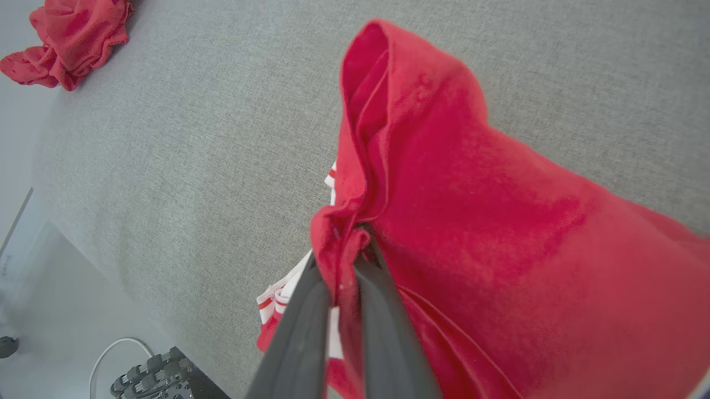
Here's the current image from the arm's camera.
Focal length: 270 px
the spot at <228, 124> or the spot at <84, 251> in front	the spot at <228, 124>
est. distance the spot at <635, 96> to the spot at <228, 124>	25.4 centimeters
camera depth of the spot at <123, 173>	25.6 centimeters
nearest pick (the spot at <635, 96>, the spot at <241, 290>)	the spot at <635, 96>
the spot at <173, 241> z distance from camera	22.2 centimeters
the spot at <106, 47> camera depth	28.4 centimeters
